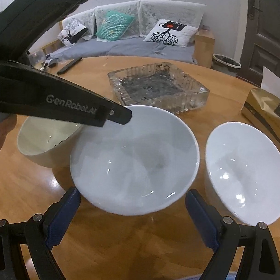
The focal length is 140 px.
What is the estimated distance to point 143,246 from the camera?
0.392 feet

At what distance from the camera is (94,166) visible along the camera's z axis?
0.441ft

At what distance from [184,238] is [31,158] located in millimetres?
196

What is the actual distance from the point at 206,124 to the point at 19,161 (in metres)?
0.35

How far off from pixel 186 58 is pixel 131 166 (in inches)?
34.10

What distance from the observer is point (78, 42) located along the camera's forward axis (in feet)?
4.55

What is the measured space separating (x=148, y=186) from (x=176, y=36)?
1.25 m

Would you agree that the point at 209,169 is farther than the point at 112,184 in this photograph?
No

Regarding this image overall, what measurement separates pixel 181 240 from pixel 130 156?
0.11 meters

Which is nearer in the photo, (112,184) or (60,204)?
(60,204)

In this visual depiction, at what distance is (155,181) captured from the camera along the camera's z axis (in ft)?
0.45

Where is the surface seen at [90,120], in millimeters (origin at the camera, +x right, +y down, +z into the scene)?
(-30, -12, 82)

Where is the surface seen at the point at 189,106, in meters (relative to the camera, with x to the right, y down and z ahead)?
(0.084, -0.058, 0.227)

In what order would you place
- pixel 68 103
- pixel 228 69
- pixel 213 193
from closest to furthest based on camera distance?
1. pixel 68 103
2. pixel 213 193
3. pixel 228 69

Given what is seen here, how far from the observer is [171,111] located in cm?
22.2

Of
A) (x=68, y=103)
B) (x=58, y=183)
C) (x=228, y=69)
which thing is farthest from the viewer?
(x=228, y=69)

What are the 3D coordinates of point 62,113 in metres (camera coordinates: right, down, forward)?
(-0.039, -0.014, 0.063)

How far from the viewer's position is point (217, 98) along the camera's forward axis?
0.904 ft

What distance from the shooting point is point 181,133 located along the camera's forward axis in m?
0.13

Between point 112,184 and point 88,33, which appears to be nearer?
point 112,184

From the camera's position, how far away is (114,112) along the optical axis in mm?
136

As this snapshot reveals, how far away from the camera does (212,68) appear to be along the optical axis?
1.04 m

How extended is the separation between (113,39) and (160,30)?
0.50 meters
